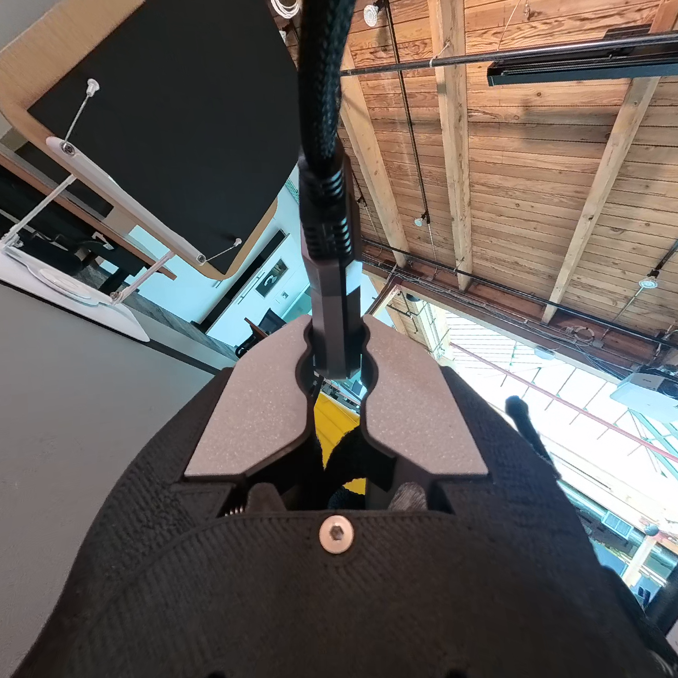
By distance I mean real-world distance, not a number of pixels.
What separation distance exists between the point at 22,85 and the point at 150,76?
143 millimetres

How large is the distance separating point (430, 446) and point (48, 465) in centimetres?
22.2

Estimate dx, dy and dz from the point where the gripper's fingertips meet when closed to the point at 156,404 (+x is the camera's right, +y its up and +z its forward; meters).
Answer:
(-0.198, -0.081, 0.167)

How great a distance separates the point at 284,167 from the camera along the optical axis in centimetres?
58.7

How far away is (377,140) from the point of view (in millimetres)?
3545

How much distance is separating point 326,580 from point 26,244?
1910mm

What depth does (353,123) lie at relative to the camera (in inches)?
126.21

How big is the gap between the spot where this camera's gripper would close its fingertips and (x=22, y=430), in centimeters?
20.8

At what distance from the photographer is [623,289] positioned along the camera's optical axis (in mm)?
3056

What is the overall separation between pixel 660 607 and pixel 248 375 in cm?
68.4

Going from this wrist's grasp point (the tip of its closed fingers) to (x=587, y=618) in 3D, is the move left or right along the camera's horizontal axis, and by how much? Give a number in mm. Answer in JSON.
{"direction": "right", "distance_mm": 38}

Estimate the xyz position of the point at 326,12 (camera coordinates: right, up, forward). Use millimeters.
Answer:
(-2, 57, 49)

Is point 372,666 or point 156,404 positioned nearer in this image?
point 372,666

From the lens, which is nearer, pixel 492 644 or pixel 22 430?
pixel 492 644

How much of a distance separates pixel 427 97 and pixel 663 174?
198.8 centimetres

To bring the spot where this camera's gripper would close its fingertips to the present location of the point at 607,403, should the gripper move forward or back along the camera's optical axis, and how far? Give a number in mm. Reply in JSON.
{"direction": "forward", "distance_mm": 4509}

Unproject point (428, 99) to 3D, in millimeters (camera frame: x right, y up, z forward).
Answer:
(854, 2290, 2714)

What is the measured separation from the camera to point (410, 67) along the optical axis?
6.981ft

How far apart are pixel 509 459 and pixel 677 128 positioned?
3115 millimetres

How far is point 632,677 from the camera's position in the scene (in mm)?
38

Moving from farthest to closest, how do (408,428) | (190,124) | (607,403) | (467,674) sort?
1. (607,403)
2. (190,124)
3. (408,428)
4. (467,674)

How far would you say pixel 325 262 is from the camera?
91 millimetres

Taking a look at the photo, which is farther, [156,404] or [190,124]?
[190,124]

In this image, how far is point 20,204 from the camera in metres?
1.168

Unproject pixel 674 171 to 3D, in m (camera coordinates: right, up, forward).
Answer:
(2.379, 1.189, 2.019)

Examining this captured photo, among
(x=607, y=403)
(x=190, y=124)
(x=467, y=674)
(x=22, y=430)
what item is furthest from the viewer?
(x=607, y=403)

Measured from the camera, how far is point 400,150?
344.8 centimetres
